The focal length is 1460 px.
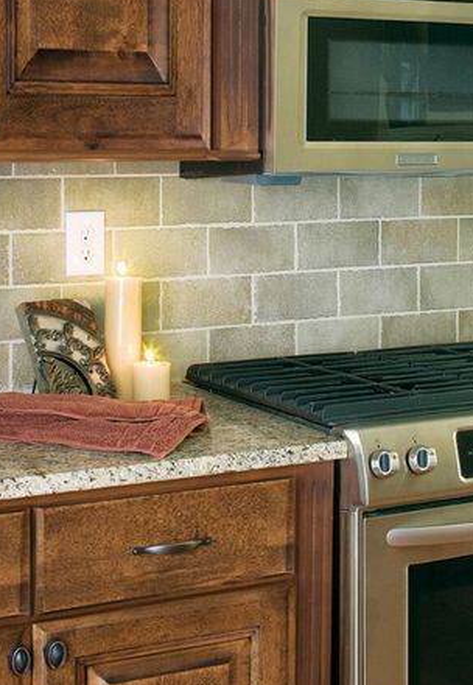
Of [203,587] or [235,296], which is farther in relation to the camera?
[235,296]

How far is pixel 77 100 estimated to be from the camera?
251 cm

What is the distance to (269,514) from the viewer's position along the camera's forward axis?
95.3 inches

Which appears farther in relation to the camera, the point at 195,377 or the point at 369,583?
the point at 195,377

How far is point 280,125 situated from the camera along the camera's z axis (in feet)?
8.65

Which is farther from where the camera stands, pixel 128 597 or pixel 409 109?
pixel 409 109

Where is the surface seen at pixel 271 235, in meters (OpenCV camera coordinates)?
(0.07, -0.23, 3.10)

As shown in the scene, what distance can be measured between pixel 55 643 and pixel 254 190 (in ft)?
3.88

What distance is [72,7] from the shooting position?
2483mm

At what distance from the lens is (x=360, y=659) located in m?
2.47

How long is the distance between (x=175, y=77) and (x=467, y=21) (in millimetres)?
610

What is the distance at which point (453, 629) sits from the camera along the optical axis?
8.44ft

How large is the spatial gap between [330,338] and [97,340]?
0.63 m

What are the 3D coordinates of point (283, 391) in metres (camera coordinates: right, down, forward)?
(0.09, 0.09, 2.67)

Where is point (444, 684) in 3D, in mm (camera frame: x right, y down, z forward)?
(366, 601, 2566)

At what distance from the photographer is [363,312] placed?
3.23 m

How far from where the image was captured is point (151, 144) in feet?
8.49

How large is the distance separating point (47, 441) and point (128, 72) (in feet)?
2.15

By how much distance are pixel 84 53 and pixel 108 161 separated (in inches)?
10.6

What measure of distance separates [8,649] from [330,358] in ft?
3.59

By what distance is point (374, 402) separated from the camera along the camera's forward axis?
99.8 inches
